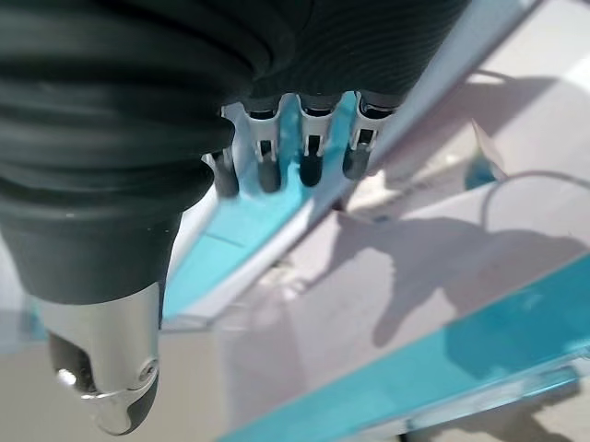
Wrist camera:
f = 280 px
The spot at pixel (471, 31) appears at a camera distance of 0.12 m.
